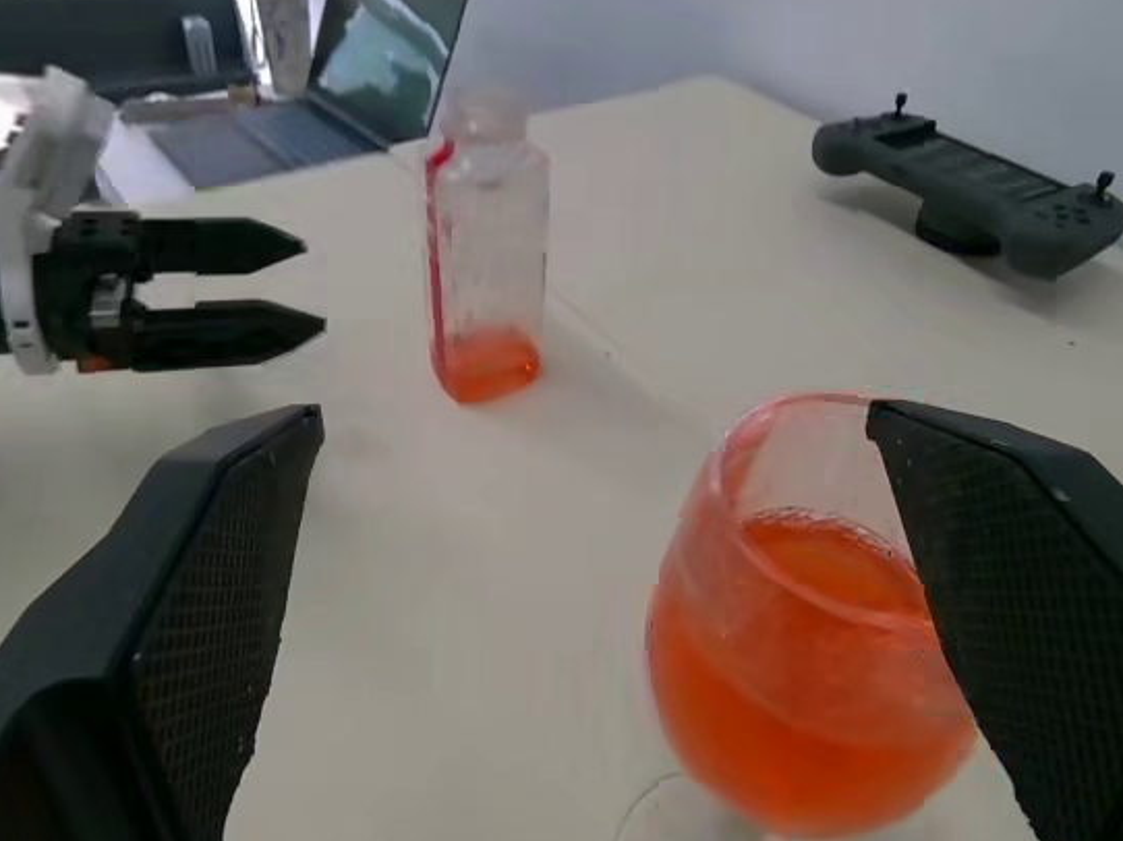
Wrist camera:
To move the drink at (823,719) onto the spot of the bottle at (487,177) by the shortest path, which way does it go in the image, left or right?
left

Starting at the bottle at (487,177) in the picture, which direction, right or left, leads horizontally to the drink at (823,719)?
right

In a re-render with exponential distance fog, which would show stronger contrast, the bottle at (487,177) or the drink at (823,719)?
the drink

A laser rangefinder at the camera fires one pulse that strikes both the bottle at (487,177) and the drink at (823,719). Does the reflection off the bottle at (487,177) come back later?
yes

